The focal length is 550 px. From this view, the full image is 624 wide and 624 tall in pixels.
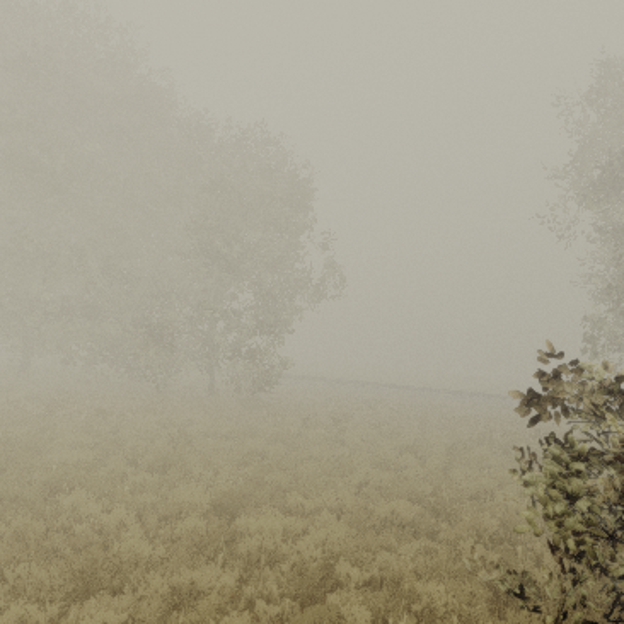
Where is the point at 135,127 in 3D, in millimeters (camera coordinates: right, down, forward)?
(-7386, -7913, 25337)

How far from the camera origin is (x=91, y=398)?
2111cm

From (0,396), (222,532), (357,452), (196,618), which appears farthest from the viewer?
(0,396)

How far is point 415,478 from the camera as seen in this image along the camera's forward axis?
1245 centimetres

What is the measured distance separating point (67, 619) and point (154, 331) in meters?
15.8

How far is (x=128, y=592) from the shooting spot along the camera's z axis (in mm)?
6737

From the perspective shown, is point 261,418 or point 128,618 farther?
point 261,418

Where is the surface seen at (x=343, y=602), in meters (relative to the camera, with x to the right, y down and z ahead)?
(0.41, 3.53, 6.47)

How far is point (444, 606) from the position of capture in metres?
6.16

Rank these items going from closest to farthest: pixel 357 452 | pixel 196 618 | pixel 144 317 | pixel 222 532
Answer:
pixel 196 618, pixel 222 532, pixel 357 452, pixel 144 317

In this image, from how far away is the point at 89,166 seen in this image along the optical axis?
21304mm

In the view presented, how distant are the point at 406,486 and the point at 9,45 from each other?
22902 millimetres

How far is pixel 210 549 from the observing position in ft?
25.2

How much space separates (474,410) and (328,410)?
10383 mm

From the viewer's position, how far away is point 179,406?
2075 centimetres

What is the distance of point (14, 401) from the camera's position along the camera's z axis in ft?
58.6

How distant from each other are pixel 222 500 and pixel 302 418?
9.56 metres

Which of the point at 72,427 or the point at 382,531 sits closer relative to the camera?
the point at 382,531

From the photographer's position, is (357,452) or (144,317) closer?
(357,452)

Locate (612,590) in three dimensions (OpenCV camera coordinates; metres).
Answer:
(4.16, 3.87, 6.88)

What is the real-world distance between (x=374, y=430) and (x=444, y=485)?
5887 mm

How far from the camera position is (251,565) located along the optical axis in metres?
7.85
